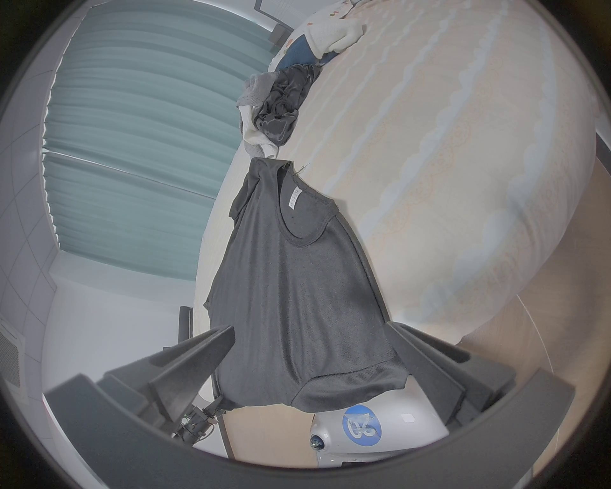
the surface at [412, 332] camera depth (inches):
3
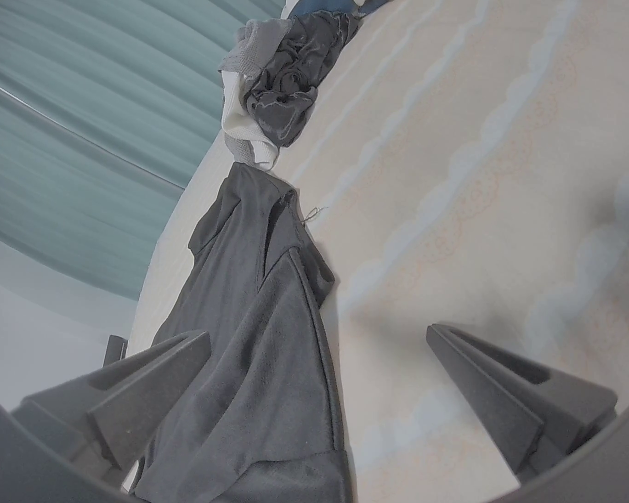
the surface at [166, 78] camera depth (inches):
41
